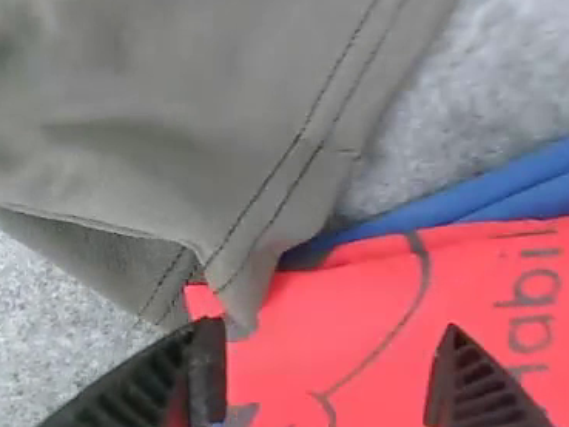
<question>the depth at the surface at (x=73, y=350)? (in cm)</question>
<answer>approximately 22.9cm</answer>
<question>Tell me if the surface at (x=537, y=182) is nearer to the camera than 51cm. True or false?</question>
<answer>true</answer>
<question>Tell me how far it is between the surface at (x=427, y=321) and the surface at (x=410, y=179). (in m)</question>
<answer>approximately 0.050m</answer>
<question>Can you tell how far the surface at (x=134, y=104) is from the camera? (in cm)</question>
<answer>approximately 20.4cm</answer>
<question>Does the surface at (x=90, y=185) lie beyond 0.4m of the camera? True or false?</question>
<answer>false</answer>
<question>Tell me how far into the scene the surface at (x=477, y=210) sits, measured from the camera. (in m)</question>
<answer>approximately 0.211m</answer>
